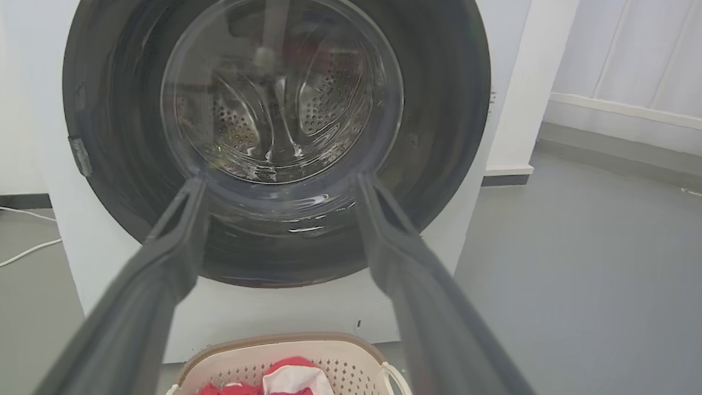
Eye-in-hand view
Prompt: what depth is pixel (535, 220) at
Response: 1.215 meters

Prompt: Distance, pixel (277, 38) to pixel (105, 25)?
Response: 0.183 meters

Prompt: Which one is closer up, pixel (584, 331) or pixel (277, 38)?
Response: pixel (277, 38)

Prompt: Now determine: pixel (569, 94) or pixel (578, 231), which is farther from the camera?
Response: pixel (569, 94)

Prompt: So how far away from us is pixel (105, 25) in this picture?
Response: 0.313 meters

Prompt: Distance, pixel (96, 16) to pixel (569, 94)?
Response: 2.020 meters

